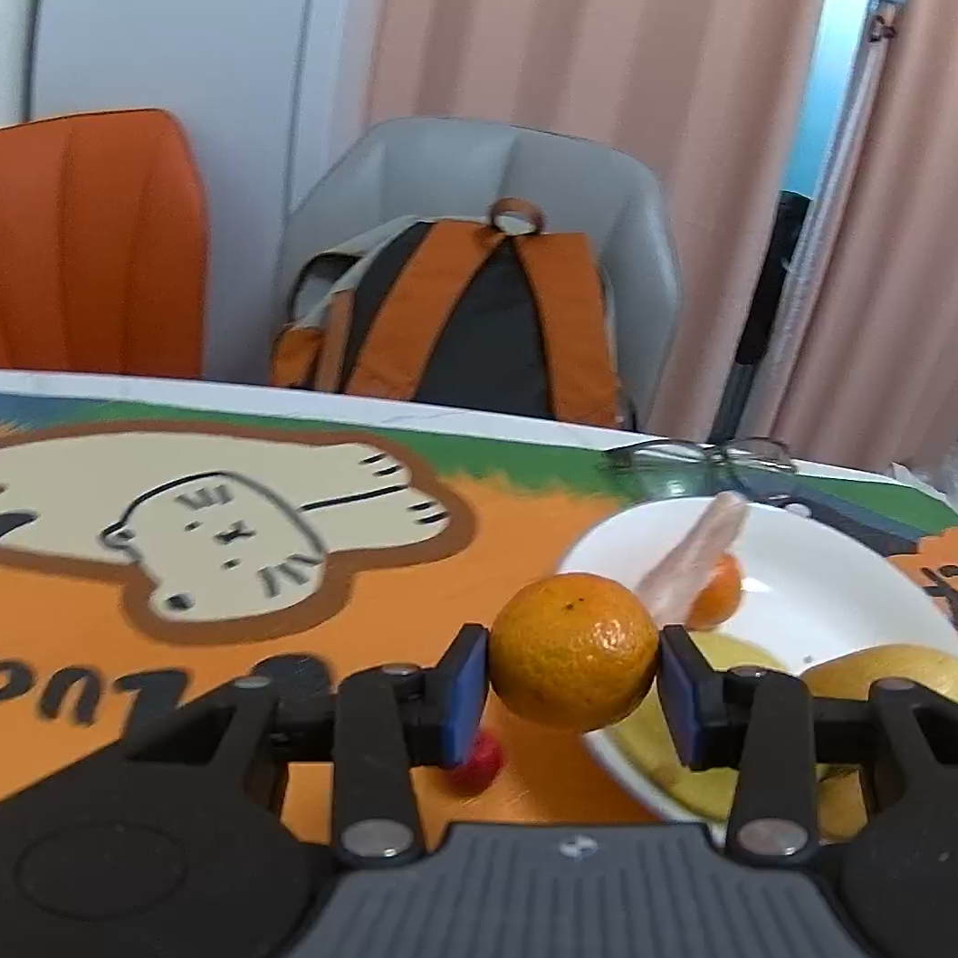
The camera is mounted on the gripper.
### If the camera had to dodge the white plate located at (820,598), which way should it dodge, right or left?
left

### In a vertically flipped version of this photo, is the white plate located at (820,598) on the right or left?
right

